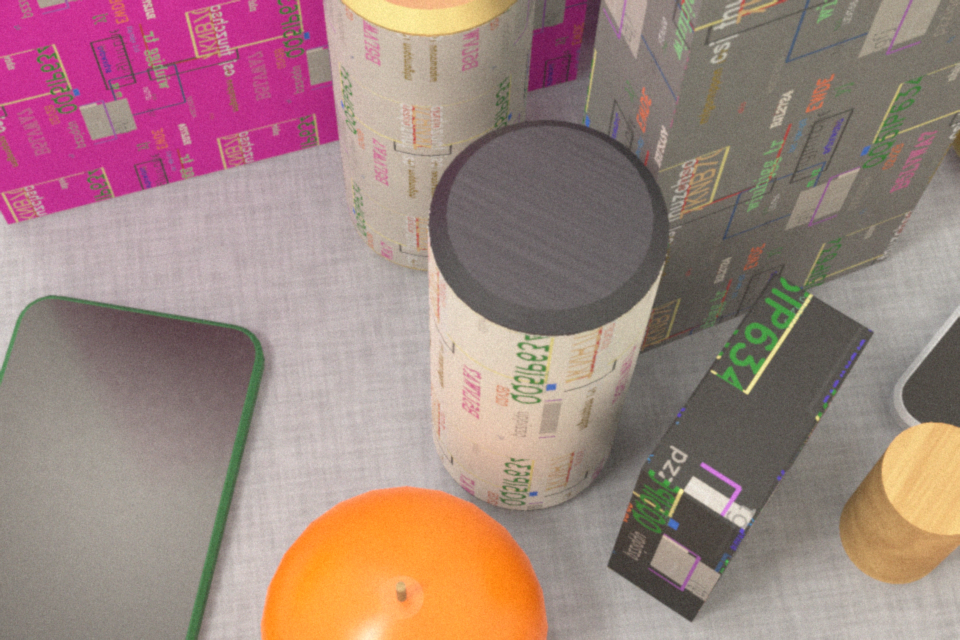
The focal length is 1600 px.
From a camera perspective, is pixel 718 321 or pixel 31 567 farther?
pixel 718 321

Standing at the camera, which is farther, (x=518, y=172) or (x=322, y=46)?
(x=322, y=46)

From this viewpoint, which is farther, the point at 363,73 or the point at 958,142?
the point at 958,142

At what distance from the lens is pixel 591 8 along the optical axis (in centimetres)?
53.1

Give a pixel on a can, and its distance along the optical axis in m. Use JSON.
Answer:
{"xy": [538, 306], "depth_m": 0.339}

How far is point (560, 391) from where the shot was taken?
1.218 ft

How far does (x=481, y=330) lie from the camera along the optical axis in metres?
0.349

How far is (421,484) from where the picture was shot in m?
0.462

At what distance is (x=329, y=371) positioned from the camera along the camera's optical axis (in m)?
0.476

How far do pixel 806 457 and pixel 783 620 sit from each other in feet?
0.162

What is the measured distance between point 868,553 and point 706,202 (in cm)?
11.6

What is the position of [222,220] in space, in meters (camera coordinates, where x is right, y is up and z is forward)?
(-0.080, 0.031, 0.496)

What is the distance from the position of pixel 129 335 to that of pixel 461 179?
6.27 inches

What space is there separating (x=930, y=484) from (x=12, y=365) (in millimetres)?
259

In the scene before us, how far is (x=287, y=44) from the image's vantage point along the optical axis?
1.483ft

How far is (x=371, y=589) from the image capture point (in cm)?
38.1

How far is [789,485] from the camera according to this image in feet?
1.524

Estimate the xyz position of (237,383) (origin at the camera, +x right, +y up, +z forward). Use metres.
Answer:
(-0.070, -0.018, 0.465)
